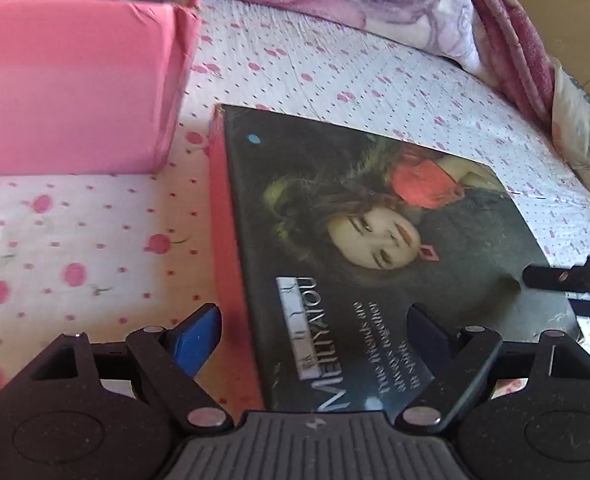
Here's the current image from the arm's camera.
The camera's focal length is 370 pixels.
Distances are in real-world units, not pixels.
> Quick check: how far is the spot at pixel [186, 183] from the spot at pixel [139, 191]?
Approximately 1.1 in
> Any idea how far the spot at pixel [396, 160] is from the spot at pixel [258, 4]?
Approximately 13.0 in
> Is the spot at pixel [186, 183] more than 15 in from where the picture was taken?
No
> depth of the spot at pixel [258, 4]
Approximately 16.1 in
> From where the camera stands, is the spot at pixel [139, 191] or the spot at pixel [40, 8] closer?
The spot at pixel [40, 8]
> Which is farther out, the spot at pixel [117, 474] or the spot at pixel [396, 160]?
The spot at pixel [396, 160]
